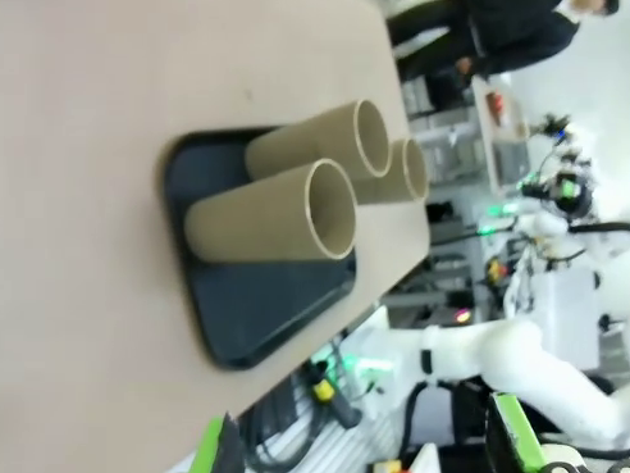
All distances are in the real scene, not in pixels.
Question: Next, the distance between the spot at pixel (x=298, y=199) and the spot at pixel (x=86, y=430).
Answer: 26.4 cm

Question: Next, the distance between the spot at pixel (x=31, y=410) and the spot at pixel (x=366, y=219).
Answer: 62.3 cm

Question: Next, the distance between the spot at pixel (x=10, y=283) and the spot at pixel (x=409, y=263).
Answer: 78.4 cm

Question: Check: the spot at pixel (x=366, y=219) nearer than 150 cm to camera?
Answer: yes

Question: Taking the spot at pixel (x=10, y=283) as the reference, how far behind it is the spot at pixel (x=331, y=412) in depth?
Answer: 56.4 cm

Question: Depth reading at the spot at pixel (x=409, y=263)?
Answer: 95.8 cm

